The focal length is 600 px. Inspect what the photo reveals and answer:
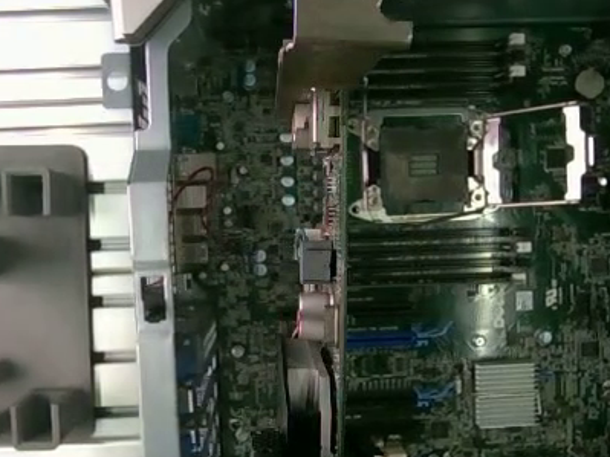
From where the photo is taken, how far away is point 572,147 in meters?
0.369

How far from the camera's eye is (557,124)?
1.366ft

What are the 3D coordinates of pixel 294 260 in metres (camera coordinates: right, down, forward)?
(-0.007, 0.022, 0.403)

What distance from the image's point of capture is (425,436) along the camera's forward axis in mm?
410

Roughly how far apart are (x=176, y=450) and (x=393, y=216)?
220 millimetres

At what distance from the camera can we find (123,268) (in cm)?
41.9

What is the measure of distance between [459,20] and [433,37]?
0.019 m

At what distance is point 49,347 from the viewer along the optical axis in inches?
16.14

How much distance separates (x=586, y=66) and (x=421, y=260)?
173mm

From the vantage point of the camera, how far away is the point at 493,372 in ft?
1.342

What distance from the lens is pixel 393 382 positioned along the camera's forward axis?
40.9 centimetres

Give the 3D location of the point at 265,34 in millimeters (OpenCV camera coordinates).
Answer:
(-26, -127, 404)

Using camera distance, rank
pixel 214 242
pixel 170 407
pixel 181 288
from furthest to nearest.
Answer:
pixel 214 242 → pixel 181 288 → pixel 170 407

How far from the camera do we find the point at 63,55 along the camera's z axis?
1.371 ft

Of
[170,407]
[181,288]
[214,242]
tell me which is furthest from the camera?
[214,242]

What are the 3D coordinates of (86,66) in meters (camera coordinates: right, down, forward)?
(-0.152, -0.112, 0.419)

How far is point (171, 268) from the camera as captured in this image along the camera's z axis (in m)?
0.255

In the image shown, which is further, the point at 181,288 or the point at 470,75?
the point at 470,75

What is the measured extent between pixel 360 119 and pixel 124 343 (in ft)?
0.737

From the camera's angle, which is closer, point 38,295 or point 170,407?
point 170,407

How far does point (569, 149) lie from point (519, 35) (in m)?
0.084

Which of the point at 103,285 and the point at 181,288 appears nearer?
the point at 181,288

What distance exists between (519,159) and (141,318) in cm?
28.2
